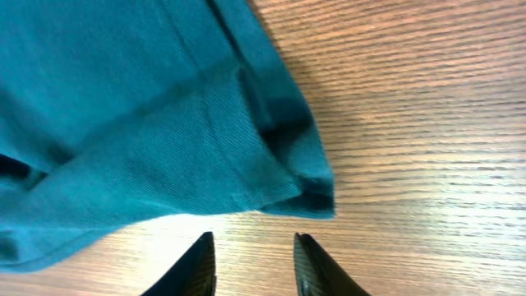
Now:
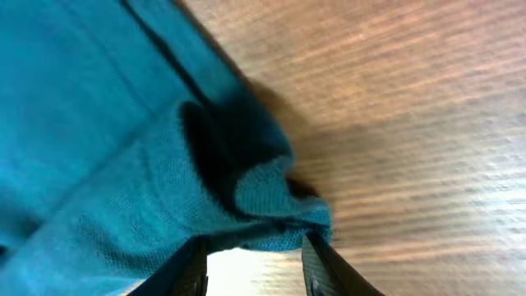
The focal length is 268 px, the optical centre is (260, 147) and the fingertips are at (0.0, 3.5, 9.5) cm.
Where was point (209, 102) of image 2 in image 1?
[249, 64]
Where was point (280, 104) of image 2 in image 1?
[302, 70]
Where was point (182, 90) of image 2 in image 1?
[228, 49]
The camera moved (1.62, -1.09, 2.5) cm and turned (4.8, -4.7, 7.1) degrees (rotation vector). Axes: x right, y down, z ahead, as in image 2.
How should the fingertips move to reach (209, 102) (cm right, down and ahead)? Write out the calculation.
In image 1: (249, 64)
Lens distortion: small
With the camera's turn undone = (249, 64) rotated by (-4.8, 4.7, -7.1) degrees = (262, 89)
Shift in x = 262 − 209 = 53 px
Pixels from centre = 262 − 260 = 2 px
Depth = (focal length × move right − pixels from centre × move ahead) ÷ shift = (268 × 1.62 − 2 × 2.5) ÷ 53 = (434.16 − 5) ÷ 53 = 429.16 ÷ 53 = 8.1 cm
Right of the camera = (x − centre x) × depth ÷ focal length = (209 − 260) × 8.1 ÷ 268 = -1.5 cm
Down from the camera = (y − centre y) × depth ÷ focal length = (102 − 147) × 8.1 ÷ 268 = -1.4 cm
From the fingertips = (right, down, depth) − fingertips = (-1.5, -1.4, 8.1) − (0.0, 3.5, 9.5) = (-1.5, -4.9, -1.4) cm
Would the fingertips close on that exact spot? no
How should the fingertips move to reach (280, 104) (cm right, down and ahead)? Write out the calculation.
In image 1: (302, 70)
Lens distortion: small
With the camera's turn undone = (302, 70) rotated by (-4.8, 4.7, -7.1) degrees = (315, 87)
Shift in x = 315 − 280 = 35 px
Pixels from centre = 315 − 260 = 55 px
Depth = (focal length × move right − pixels from centre × move ahead) ÷ shift = (268 × 1.62 − 55 × 2.5) ÷ 35 = (434.16 − 137.5) ÷ 35 = 296.66 ÷ 35 = 8.5 cm
Right of the camera = (x − centre x) × depth ÷ focal length = (280 − 260) × 8.5 ÷ 268 = 0.6 cm
Down from the camera = (y − centre y) × depth ÷ focal length = (104 − 147) × 8.5 ÷ 268 = -1.4 cm
From the fingertips = (right, down, depth) − fingertips = (0.6, -1.4, 8.5) − (0.0, 3.5, 9.5) = (0.6, -4.9, -1.0) cm
Would the fingertips close on that exact spot? no
